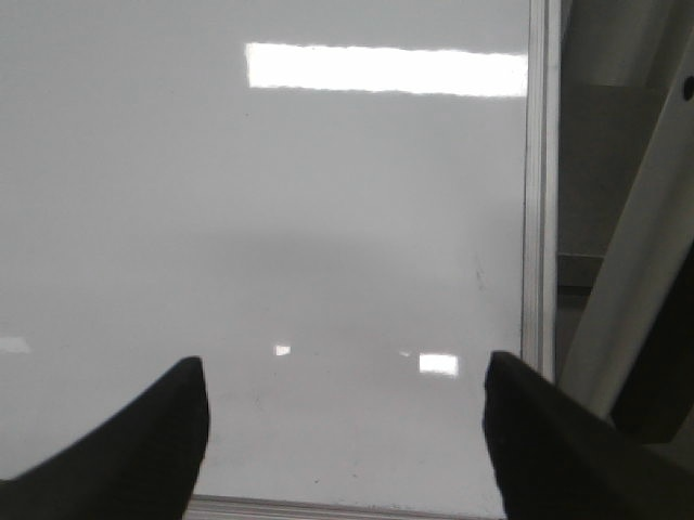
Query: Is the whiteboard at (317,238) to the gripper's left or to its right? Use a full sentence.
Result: The lateral correction needed for the whiteboard at (317,238) is to the left.
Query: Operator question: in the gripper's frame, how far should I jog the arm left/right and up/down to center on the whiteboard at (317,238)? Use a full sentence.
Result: The sideways and vertical offset from the gripper's axis to the whiteboard at (317,238) is 2 centimeters to the left and 4 centimeters down.
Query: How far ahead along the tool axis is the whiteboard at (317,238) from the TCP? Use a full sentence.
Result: Counting only the direction the gripper points, the whiteboard at (317,238) is ahead of the jaw tips by 21 centimeters.
